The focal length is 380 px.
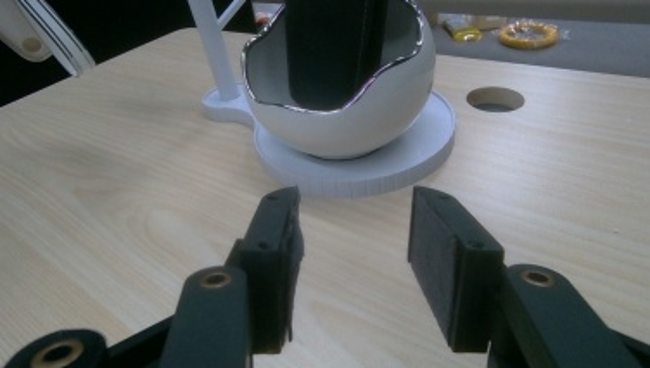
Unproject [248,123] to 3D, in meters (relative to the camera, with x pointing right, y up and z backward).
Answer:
(-0.074, 0.058, -0.364)

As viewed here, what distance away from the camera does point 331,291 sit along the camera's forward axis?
0.691 feet

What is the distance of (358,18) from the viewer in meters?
0.22

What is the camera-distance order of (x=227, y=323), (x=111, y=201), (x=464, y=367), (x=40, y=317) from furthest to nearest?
(x=111, y=201)
(x=40, y=317)
(x=464, y=367)
(x=227, y=323)

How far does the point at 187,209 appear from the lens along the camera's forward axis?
0.28 metres

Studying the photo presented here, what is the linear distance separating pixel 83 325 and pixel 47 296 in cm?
4.2

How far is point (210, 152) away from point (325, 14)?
0.16 meters

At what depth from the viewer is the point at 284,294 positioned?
0.252ft

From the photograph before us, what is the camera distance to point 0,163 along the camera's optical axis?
0.37 meters

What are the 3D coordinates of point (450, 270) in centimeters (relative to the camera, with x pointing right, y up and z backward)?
(2.5, -1.8, -7.6)

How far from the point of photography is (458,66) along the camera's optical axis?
0.41m

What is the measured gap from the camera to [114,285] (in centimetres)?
23.1

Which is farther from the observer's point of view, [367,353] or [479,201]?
[479,201]

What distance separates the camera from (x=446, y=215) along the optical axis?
3.31 inches

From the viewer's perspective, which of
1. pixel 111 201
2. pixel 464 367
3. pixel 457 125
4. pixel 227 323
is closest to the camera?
pixel 227 323

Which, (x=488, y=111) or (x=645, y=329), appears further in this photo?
(x=488, y=111)

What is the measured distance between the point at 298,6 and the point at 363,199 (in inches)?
5.65

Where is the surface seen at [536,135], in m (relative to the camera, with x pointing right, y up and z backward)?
(0.168, 0.038, -0.299)

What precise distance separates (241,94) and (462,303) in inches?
14.03

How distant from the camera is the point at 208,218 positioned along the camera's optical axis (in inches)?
10.59

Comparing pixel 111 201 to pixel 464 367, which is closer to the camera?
pixel 464 367

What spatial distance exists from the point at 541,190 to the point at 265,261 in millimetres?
238

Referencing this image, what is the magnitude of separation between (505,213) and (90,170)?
1.129ft
